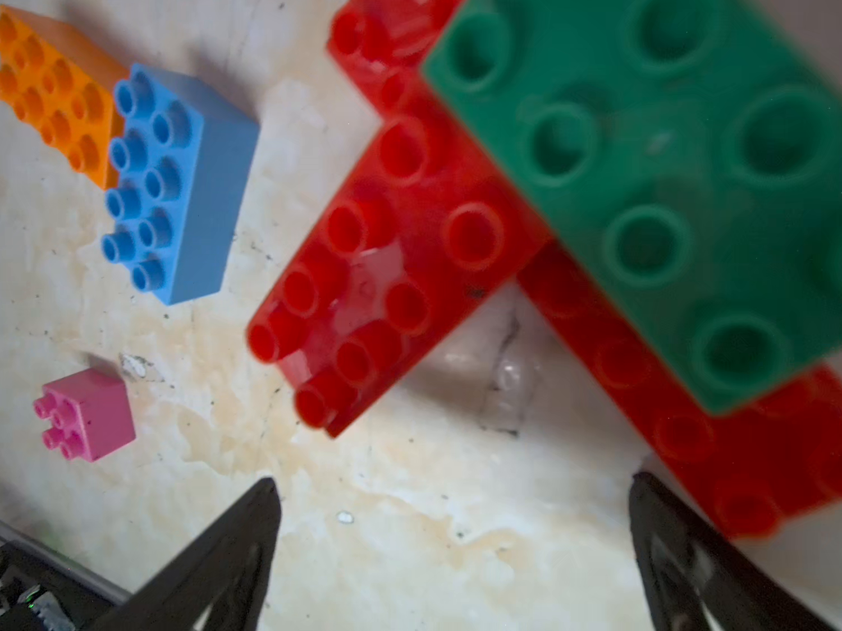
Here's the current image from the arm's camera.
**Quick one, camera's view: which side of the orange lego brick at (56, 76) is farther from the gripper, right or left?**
Left

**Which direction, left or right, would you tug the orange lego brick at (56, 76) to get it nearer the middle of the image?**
Right

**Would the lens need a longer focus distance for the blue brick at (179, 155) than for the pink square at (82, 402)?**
No

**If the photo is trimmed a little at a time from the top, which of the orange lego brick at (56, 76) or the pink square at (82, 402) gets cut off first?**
The orange lego brick

